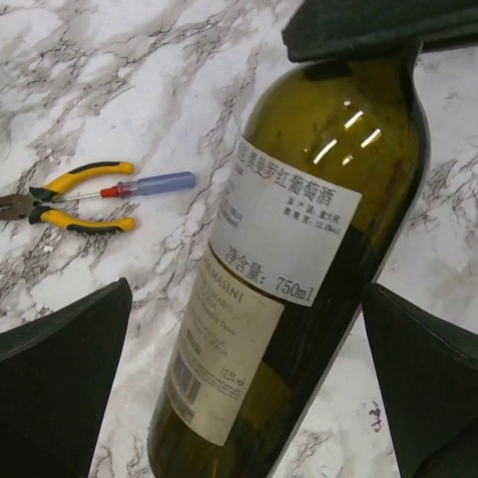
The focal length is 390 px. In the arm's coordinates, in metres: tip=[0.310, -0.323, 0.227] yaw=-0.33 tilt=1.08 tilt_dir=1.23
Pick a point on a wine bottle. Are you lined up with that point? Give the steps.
Wine bottle: pixel (286, 288)
Where the gripper would land if it went straight down: (246, 292)
Error right in the image ≈ 0.015 m
Error up in the image ≈ 0.001 m
Image right, in the arm's axes = (cos(yaw), sin(yaw)) = (cos(-0.33), sin(-0.33)) = (0.946, -0.324)
Image up, in the arm's axes = (-sin(yaw), cos(yaw)) = (0.324, 0.946)
Move = error right × image right + error up × image up = 0.015 × (0.946, -0.324) + 0.001 × (0.324, 0.946) = (0.015, -0.004) m
Target = tip + move = (0.310, -0.323) + (0.015, -0.004) = (0.325, -0.327) m
Length of the move = √(0.015² + (-0.004)²) = 0.016 m
Lined up (within 0.02 m)? 0.016 < 0.02, so yes
